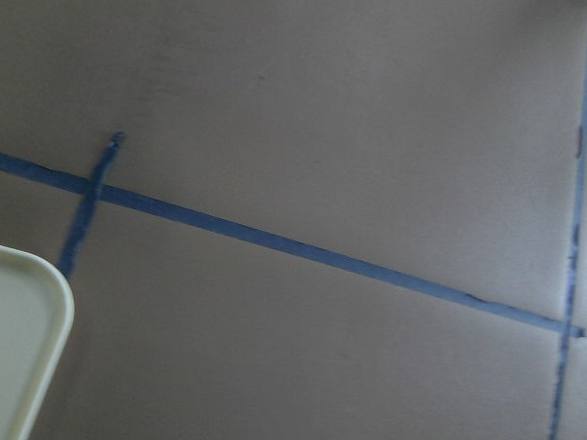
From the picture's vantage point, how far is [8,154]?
0.255 metres

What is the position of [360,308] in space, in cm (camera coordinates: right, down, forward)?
(4.8, 6.3, 32.5)

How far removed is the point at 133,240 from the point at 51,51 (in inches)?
4.87

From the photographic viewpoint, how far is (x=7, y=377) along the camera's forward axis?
0.778 ft

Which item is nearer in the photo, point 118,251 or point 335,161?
point 118,251

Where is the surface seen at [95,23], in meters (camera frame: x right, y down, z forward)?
(-0.123, -0.122, 0.284)

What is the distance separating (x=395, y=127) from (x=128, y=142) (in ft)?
0.657

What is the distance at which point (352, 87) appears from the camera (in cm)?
34.9

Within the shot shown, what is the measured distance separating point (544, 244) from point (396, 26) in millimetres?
230

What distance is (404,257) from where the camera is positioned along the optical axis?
1.130 feet

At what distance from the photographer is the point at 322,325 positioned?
1.023ft

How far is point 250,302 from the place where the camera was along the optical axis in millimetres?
295

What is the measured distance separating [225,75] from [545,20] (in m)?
0.336

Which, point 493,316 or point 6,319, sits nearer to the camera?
point 6,319

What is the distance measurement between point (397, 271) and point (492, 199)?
11.6cm

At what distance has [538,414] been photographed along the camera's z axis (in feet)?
1.221

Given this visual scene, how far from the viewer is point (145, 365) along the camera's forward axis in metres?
0.266

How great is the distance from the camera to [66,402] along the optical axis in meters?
0.248

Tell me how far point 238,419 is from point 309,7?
296 mm

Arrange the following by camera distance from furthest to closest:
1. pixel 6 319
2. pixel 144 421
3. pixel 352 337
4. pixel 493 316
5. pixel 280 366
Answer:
pixel 493 316
pixel 352 337
pixel 280 366
pixel 144 421
pixel 6 319

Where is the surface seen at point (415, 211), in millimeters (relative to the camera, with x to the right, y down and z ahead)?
(95, -6, 354)

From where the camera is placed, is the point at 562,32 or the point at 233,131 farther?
the point at 562,32

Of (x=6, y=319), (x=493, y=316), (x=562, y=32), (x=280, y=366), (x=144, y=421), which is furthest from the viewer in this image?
(x=562, y=32)
